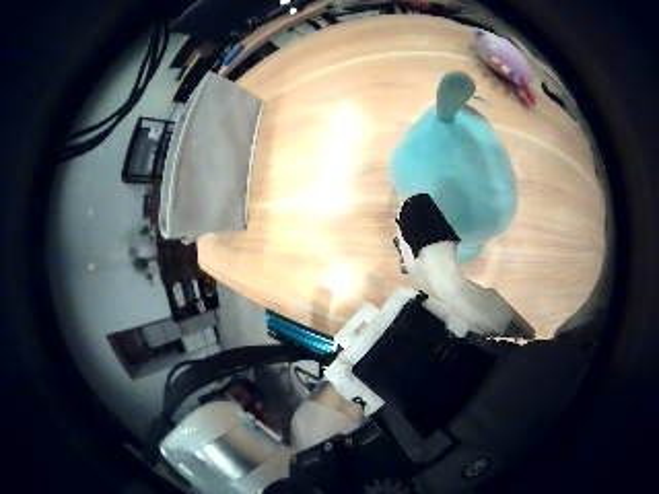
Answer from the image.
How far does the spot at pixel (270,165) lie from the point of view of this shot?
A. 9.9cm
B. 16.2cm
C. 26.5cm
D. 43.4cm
C. 26.5cm
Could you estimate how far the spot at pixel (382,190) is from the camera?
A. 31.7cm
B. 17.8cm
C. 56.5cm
B. 17.8cm
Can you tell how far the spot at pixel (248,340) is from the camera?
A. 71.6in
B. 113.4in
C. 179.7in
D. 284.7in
A. 71.6in
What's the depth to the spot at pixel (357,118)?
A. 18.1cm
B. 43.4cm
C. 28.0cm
A. 18.1cm
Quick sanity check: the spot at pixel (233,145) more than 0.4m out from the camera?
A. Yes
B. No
B. No
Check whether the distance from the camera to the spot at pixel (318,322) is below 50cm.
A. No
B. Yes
B. Yes
